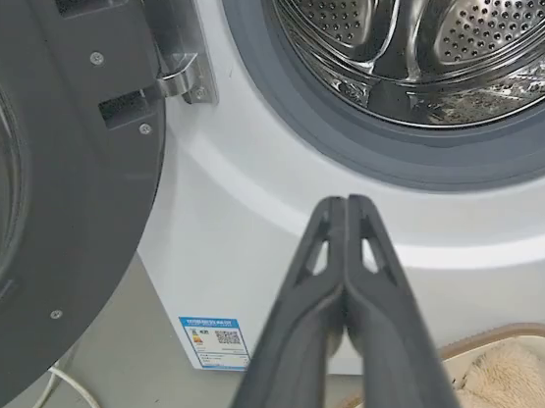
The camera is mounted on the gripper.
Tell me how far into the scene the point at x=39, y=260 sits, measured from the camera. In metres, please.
0.357 metres
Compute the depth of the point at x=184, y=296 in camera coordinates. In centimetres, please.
55.0 centimetres
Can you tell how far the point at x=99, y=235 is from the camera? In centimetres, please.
37.1 centimetres
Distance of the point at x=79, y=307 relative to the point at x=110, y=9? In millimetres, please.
222 millimetres
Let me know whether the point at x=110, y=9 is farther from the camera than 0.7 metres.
nope
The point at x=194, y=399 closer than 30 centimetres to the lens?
nope
